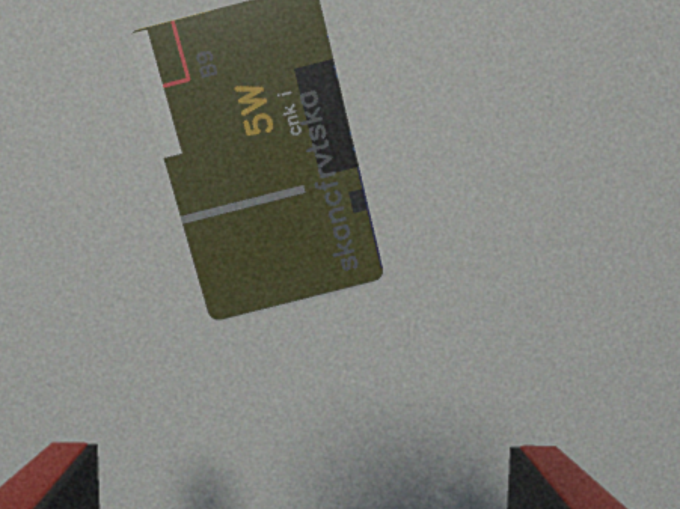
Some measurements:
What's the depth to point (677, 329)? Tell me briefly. The depth is 18.8 cm.
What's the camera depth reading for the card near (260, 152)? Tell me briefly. It's about 16.8 cm away.
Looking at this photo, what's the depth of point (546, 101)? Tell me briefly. Somewhere near 17.4 cm.
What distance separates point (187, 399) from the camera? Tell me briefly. The camera is 17.9 cm from point (187, 399).
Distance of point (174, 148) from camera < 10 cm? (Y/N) N
